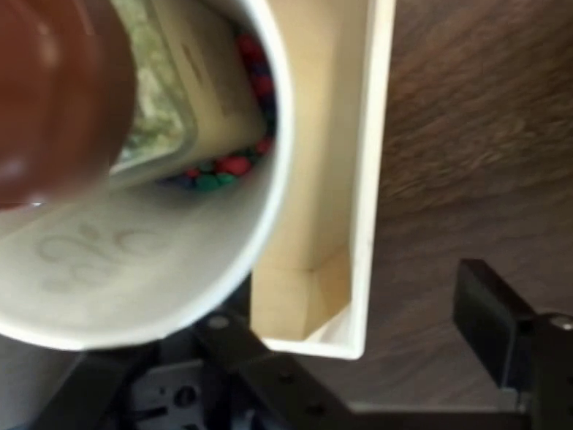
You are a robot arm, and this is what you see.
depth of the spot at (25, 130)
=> The estimated depth of the spot at (25, 130) from the camera is 3.3in.
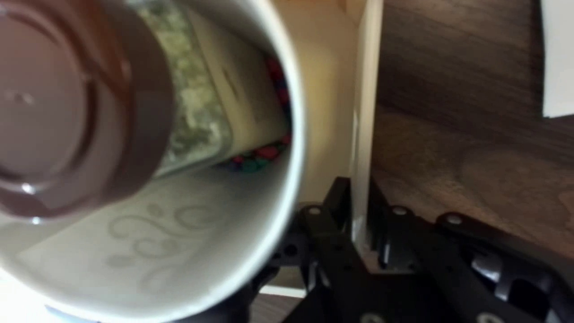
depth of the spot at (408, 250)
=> The estimated depth of the spot at (408, 250) from the camera is 4.0in.
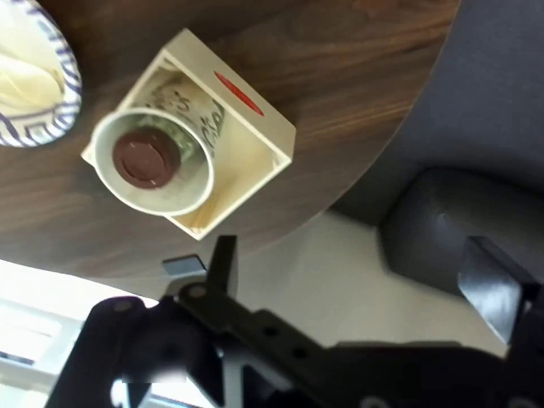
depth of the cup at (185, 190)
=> The estimated depth of the cup at (185, 190) from the camera is 12.7in.
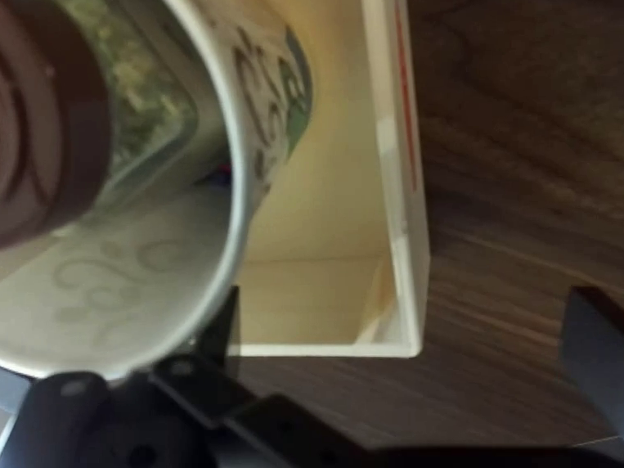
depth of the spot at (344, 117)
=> The estimated depth of the spot at (344, 117) from the camera is 8.1in.
